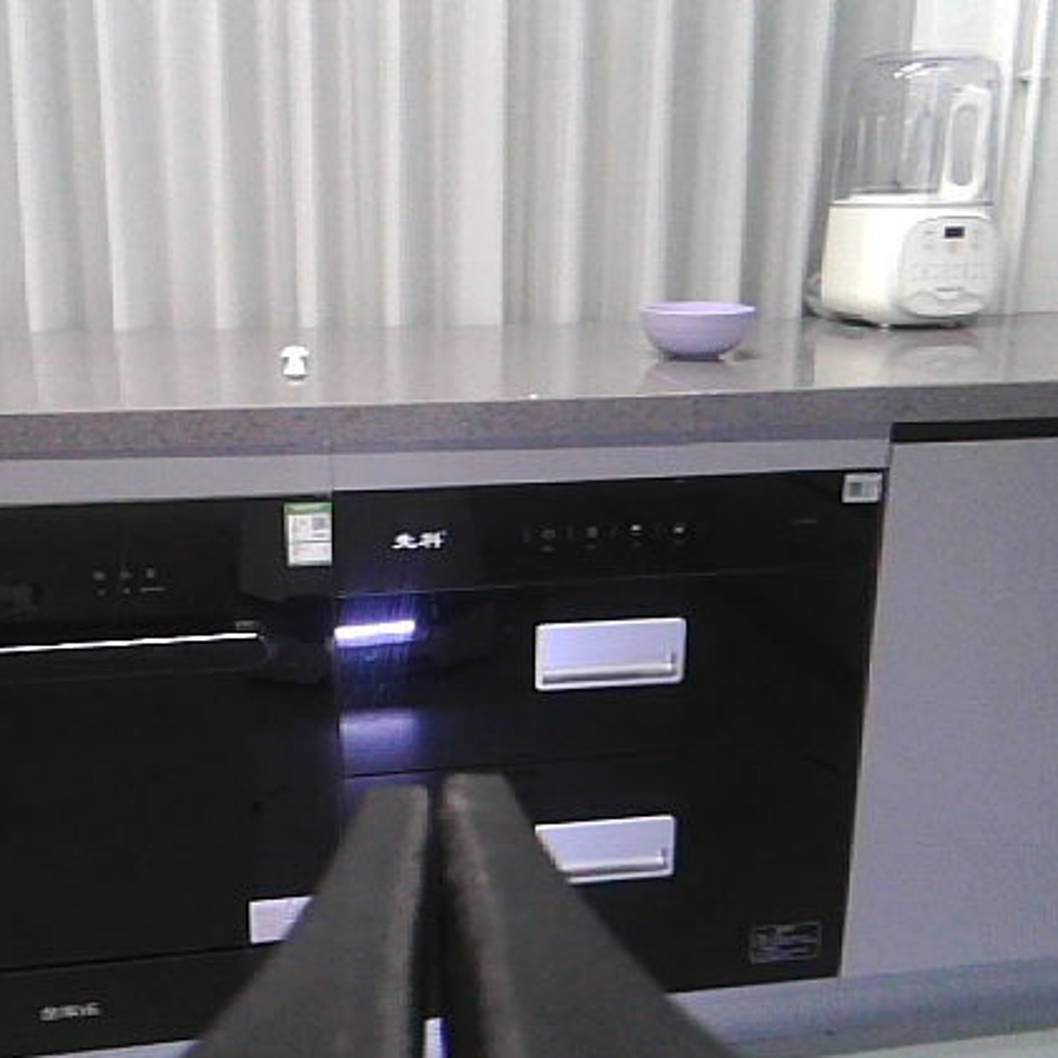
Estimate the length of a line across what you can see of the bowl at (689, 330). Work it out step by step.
True span: about 11.8 cm
Edges: (644, 330), (747, 330)
Span in pixels = 747 - 644 = 103 px
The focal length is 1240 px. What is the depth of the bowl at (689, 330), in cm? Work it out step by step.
Depth = focal length * true span / span in pixels = 1240 * 11.8 / 103 = 142.1 cm
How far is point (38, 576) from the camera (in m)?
1.182
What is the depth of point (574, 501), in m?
1.245
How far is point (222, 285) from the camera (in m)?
1.786
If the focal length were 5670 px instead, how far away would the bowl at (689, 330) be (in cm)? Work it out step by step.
Depth = focal length * true span / span in pixels = 5670 * 11.8 / 103 = 649.6 cm
